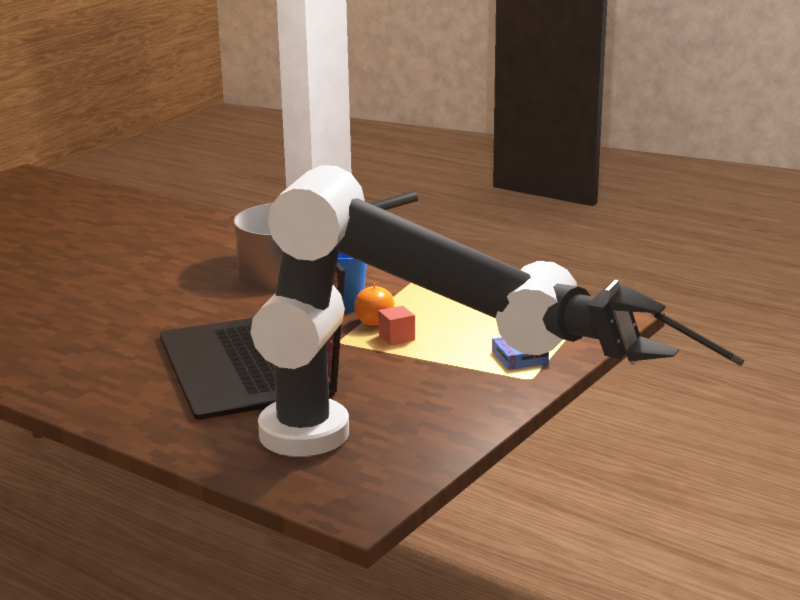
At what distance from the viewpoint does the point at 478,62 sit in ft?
18.708

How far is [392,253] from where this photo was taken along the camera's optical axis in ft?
5.570

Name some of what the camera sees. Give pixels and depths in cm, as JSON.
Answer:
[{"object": "block", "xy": [396, 325], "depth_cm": 213.2}]

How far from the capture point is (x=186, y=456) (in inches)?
70.88

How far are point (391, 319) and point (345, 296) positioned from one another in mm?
164

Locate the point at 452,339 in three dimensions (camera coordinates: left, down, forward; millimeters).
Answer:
(-91, 69, 2161)

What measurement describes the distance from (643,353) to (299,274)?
1.571ft

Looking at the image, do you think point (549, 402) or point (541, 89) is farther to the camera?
point (541, 89)

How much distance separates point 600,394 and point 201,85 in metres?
3.534

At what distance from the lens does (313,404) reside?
5.883 ft

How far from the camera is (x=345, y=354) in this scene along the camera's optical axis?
2.112 metres

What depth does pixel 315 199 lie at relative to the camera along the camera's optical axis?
1637 millimetres

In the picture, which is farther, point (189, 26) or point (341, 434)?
point (189, 26)

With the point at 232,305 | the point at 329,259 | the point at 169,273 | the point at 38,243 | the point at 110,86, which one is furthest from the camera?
the point at 110,86

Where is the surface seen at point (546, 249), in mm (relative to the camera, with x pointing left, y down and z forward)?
(-516, -178, 4374)

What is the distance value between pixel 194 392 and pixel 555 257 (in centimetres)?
250.9

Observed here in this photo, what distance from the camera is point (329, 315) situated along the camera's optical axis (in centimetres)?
175.9

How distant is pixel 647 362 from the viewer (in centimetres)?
352.1
